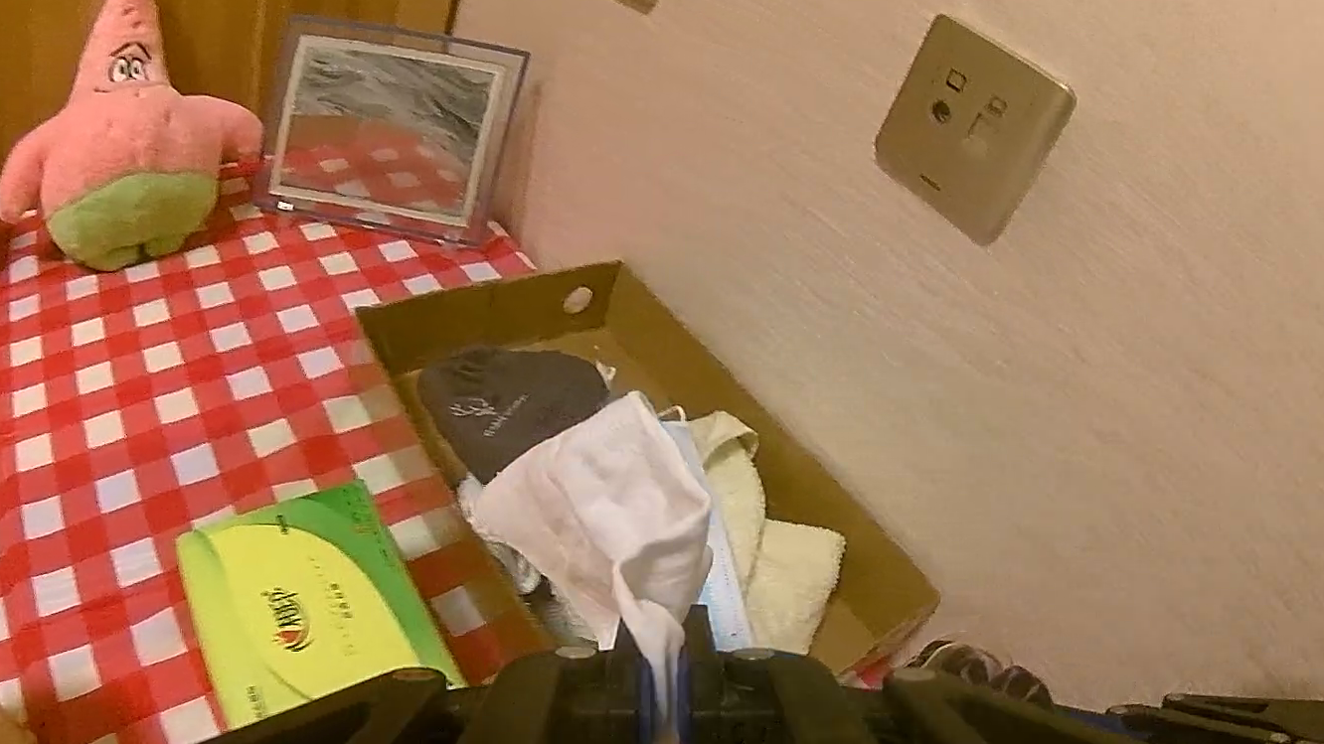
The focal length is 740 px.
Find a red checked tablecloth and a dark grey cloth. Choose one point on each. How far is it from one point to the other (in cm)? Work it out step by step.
Red checked tablecloth: at (93, 407), depth ~ 38.5 cm
Dark grey cloth: at (511, 407), depth ~ 35.4 cm
Gap in the image plane ~ 30.8 cm
Depth gap = 38.5 - 35.4 = 3.1 cm
Straight-line distance = sqrt(gap in the image plane**2 + depth gap**2) = sqrt(30.8**2 + 3.1**2) = 31.0 cm
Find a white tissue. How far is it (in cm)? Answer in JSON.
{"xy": [610, 507], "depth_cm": 14.6}
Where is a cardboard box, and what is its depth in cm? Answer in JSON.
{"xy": [879, 546], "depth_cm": 43.2}
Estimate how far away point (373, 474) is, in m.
0.43
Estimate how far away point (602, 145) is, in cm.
54.2
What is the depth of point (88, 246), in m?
0.44
